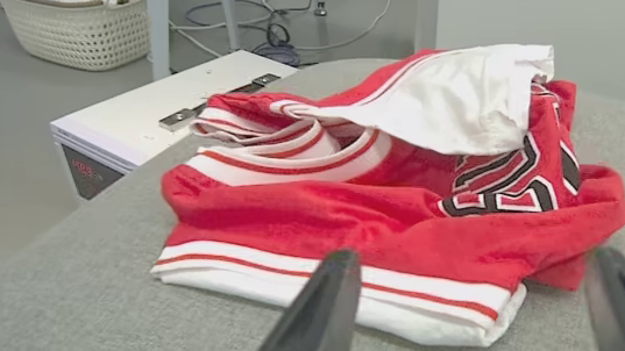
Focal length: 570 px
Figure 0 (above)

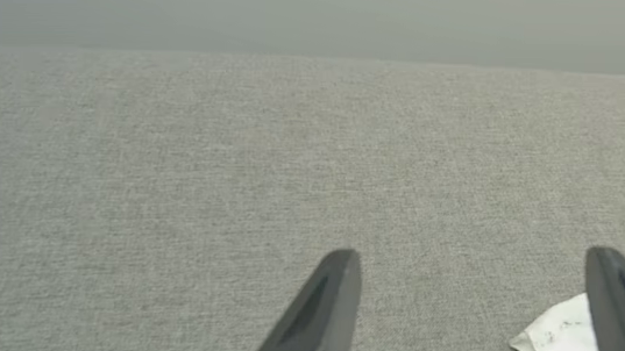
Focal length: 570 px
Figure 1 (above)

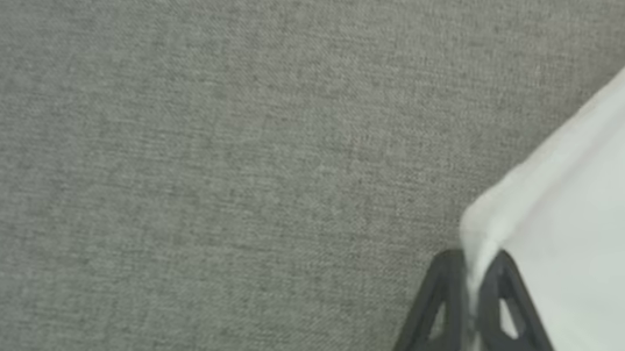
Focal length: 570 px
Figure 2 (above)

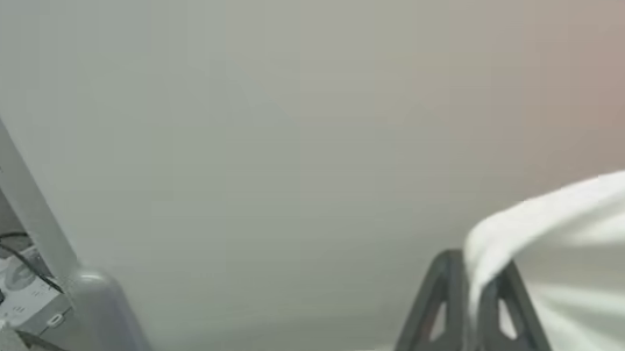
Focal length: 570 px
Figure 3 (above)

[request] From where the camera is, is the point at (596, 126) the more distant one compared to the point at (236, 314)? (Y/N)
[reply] N.
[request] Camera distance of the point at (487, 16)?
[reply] It's 0.370 meters away.
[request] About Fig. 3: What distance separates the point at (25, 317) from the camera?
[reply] The depth is 0.833 meters.
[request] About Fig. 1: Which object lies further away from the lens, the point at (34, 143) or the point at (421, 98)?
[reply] I'd go with the point at (421, 98).
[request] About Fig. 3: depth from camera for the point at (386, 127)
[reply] Maybe 0.421 meters.
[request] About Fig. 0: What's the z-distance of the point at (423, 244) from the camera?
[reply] It's roughly 0.238 meters from the lens.
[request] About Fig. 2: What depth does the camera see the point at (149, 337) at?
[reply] I'd say 0.137 meters.
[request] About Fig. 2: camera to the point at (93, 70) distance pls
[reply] Somewhere near 0.167 meters.
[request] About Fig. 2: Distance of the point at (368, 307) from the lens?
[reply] The depth is 0.134 meters.
